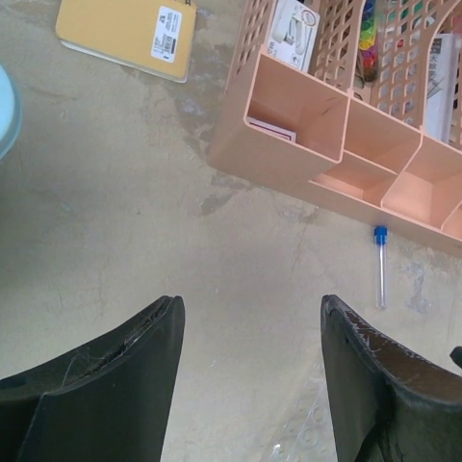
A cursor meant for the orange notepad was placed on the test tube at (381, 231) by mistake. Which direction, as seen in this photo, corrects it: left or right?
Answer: left
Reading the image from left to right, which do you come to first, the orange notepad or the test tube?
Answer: the orange notepad
